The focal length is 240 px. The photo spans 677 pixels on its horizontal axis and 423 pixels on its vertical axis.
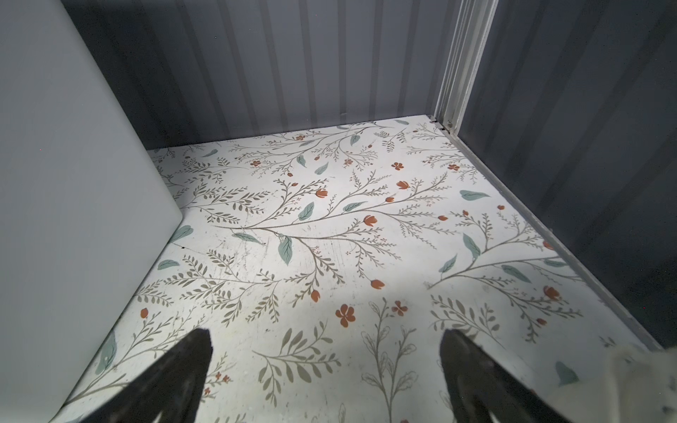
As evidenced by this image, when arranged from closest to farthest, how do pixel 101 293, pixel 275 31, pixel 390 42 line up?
1. pixel 101 293
2. pixel 275 31
3. pixel 390 42

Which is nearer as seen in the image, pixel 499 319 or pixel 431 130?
pixel 499 319

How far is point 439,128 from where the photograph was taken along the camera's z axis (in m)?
0.398

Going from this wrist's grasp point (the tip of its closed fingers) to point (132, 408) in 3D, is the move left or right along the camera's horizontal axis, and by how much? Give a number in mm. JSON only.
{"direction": "left", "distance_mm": 48}

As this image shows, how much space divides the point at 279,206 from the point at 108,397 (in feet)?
0.676

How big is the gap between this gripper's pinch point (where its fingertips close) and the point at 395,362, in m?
0.110

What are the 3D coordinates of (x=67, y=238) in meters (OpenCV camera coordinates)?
(-0.184, 0.021, 0.169)

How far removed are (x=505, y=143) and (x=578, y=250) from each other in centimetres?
15.7

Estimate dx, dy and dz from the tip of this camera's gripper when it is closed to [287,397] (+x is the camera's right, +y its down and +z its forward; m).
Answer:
(-0.025, 0.073, 0.069)

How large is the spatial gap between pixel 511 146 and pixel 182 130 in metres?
0.546

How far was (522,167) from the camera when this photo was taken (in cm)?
32.5

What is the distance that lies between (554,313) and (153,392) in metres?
0.262

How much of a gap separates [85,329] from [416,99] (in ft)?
1.729

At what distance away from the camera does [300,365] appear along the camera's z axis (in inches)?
6.95

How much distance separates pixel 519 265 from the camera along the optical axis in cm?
21.8

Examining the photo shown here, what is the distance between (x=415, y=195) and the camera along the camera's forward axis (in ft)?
0.962

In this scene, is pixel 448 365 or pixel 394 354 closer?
pixel 448 365

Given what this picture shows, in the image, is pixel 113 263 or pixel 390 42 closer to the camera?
pixel 113 263

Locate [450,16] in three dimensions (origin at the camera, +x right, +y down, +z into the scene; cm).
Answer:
(19.4, -27.8, 37.0)

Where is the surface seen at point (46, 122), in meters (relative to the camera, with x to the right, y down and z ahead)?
(-0.183, -0.051, 0.155)

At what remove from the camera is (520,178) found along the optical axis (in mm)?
329

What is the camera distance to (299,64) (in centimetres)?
39.3

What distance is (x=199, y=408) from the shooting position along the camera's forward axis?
163 millimetres

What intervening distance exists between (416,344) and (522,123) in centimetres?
31.1

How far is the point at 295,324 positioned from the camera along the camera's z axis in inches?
7.76

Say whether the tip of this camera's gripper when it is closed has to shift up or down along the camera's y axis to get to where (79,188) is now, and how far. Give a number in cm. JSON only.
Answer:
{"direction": "up", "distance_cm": 6.3}

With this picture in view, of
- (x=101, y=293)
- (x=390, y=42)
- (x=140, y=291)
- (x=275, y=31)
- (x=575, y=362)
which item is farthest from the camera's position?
(x=390, y=42)
